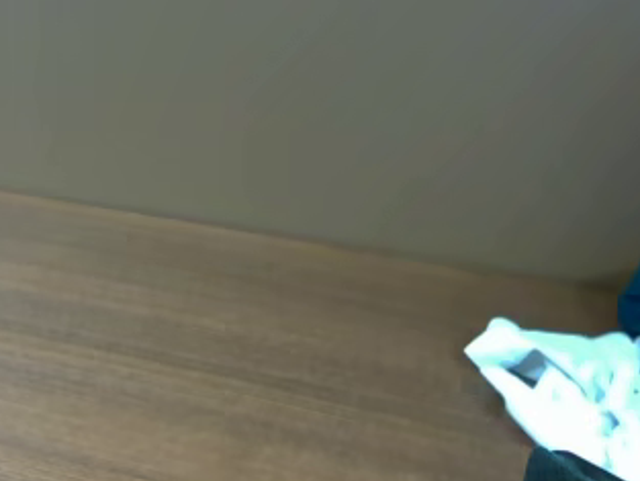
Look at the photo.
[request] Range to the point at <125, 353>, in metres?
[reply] Around 0.429 m.
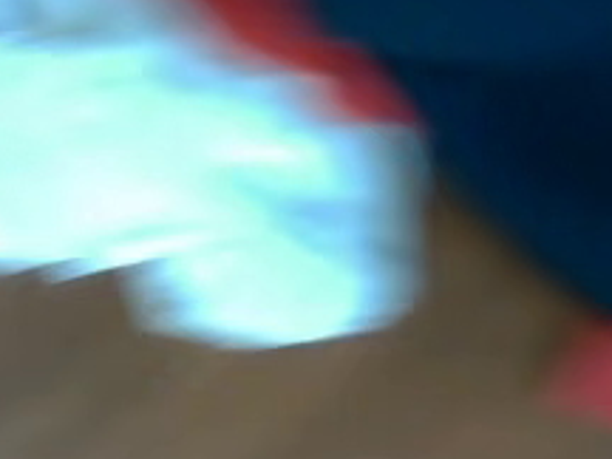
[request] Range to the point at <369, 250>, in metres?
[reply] Around 0.205 m.
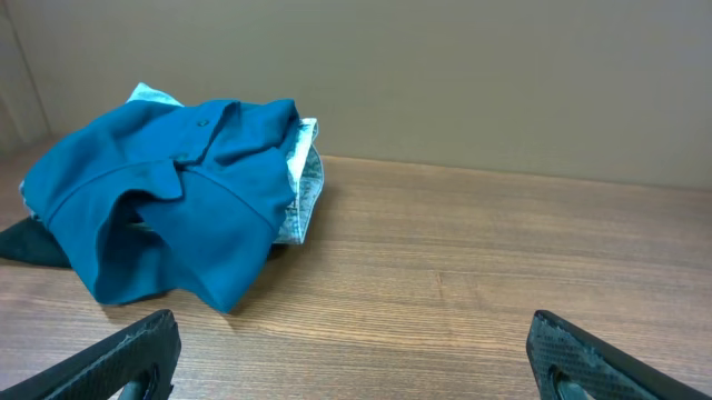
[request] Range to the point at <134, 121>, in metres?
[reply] Around 0.384 m.
